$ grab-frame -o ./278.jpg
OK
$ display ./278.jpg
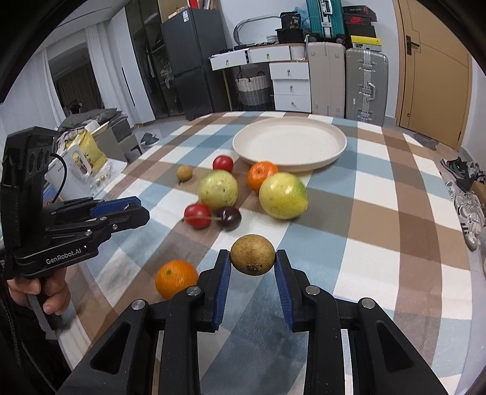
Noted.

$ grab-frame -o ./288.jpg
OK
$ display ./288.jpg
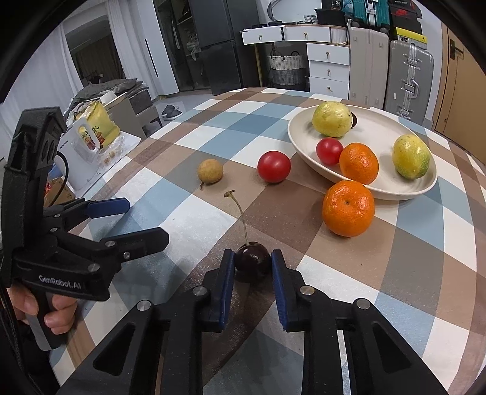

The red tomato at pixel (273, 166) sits 6.5 in from the camera.
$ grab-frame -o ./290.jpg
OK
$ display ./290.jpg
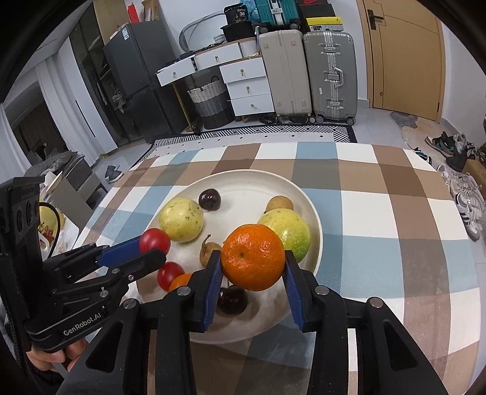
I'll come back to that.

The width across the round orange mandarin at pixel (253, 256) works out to 1.5 in.
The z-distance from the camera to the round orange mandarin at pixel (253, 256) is 3.9 in.
